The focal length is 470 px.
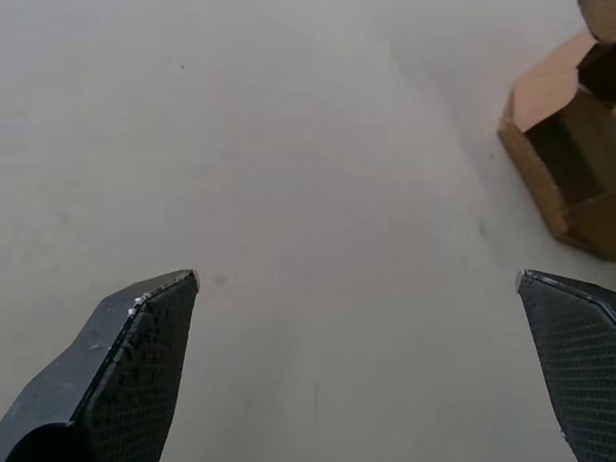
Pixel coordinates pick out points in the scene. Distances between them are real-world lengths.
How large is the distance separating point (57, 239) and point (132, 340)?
63 millimetres

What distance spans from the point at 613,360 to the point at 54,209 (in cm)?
12.4

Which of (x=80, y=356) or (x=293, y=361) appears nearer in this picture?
(x=80, y=356)

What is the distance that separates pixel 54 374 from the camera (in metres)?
0.061

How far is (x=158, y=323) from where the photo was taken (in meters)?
0.077

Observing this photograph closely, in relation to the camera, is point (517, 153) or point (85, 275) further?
point (517, 153)

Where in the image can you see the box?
(598, 144)

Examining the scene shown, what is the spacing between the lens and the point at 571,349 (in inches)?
3.15

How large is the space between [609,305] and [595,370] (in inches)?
0.42

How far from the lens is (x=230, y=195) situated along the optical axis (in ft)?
0.463

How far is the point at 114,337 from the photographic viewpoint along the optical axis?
6.7 cm

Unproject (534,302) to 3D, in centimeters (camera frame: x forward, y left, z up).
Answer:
(9.7, -4.8, -1.5)

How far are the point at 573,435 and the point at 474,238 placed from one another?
106 mm

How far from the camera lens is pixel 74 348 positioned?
0.214 feet

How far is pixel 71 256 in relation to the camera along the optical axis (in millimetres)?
116

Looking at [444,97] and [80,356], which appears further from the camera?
[444,97]

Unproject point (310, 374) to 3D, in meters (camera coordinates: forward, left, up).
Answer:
(0.123, -0.001, -0.038)

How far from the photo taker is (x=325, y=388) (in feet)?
0.405
